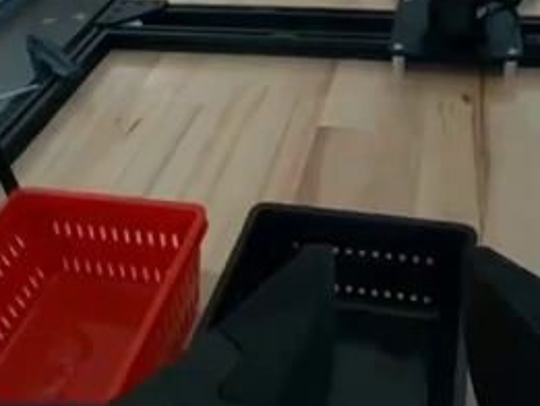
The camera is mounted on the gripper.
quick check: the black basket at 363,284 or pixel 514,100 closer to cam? The black basket at 363,284
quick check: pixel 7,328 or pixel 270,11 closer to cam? Pixel 7,328
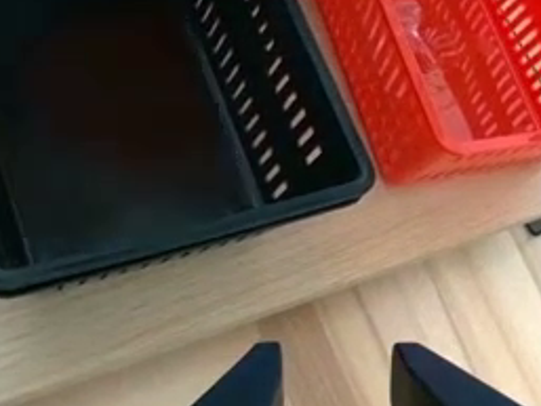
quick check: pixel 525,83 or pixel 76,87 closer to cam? Pixel 76,87
